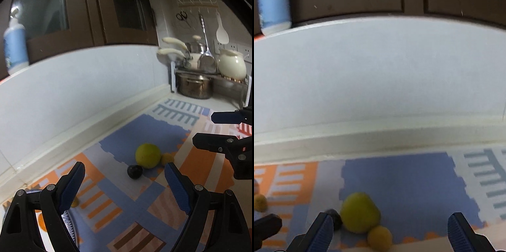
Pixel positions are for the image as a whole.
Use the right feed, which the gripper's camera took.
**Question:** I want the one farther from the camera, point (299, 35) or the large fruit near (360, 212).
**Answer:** Point (299, 35).

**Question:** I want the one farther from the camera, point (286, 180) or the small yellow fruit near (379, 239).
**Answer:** Point (286, 180).

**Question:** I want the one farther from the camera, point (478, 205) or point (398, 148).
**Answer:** Point (398, 148).

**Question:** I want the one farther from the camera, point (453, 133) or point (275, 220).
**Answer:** Point (453, 133).

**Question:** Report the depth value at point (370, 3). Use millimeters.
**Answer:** ~348 millimeters.

